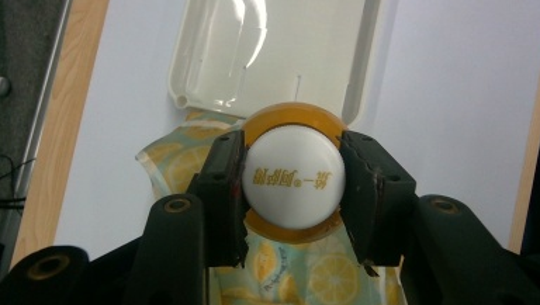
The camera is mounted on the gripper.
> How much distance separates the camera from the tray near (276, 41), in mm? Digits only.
345
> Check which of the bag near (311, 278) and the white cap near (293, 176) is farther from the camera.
bag
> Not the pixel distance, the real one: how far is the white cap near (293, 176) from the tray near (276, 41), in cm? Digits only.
28.5
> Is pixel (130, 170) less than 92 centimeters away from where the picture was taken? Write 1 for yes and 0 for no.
1
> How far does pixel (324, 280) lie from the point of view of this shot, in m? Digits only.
0.291
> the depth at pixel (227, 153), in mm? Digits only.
91
